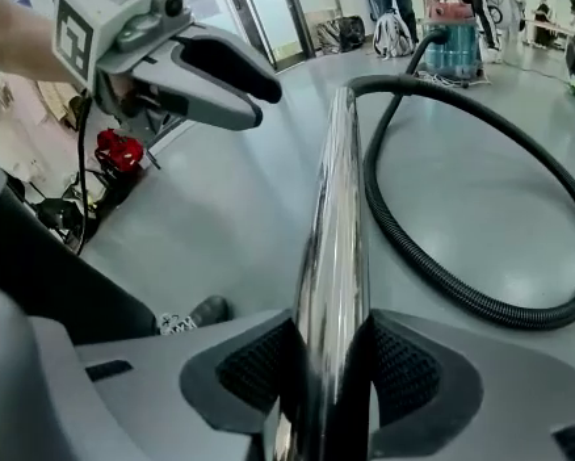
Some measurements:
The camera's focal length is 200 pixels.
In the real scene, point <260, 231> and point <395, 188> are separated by 0.38 metres, point to point.
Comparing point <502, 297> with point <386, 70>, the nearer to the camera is point <502, 297>.
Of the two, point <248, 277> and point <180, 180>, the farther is point <180, 180>.
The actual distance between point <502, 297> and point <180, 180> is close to 1.34 metres.
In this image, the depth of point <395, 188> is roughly 0.44 metres.
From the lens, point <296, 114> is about 0.99 metres away.
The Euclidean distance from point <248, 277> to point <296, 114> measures 0.91 metres.
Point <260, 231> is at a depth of 0.55 metres.
